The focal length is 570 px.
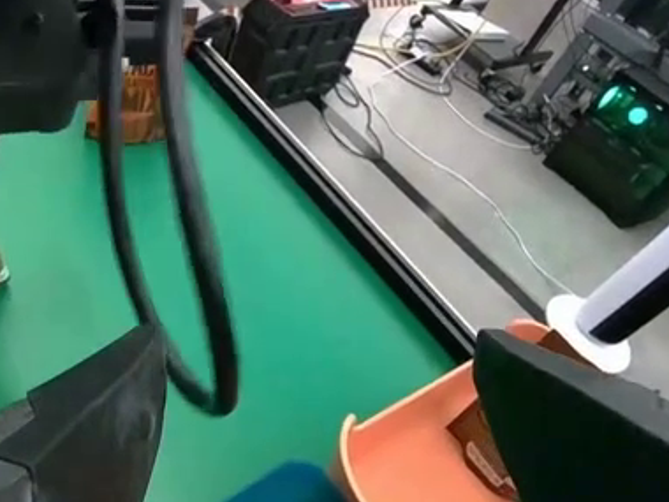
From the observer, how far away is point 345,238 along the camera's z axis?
516 mm

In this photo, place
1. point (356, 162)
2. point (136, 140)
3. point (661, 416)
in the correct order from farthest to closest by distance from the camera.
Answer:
point (356, 162)
point (136, 140)
point (661, 416)

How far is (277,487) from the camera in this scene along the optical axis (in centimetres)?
27.8

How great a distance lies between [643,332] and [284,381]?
7.184ft

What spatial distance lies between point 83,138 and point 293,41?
5.616 feet

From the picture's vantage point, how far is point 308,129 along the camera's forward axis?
7.514ft

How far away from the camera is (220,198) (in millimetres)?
489

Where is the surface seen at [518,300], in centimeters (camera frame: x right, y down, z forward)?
(63.9, 17.4, 209.7)

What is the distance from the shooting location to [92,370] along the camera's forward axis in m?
0.081

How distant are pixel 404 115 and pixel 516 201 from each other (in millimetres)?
630

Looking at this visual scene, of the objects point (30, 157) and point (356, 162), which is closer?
point (30, 157)

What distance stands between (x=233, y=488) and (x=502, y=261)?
6.581 ft

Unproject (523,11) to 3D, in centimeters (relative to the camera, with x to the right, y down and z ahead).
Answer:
(107.8, -138.0, 342.5)

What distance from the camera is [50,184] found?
0.424 meters

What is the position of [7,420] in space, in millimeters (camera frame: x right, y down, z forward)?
(-39, 20, 65)

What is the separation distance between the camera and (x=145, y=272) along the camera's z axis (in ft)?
1.336

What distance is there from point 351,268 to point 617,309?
1.697 meters

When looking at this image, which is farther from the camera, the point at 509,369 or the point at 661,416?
the point at 509,369

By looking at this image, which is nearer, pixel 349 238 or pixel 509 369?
pixel 509 369

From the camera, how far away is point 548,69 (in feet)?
10.594

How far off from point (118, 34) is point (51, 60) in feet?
0.101

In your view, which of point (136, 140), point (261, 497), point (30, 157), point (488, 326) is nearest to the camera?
point (261, 497)

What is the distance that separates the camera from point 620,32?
2.835 meters
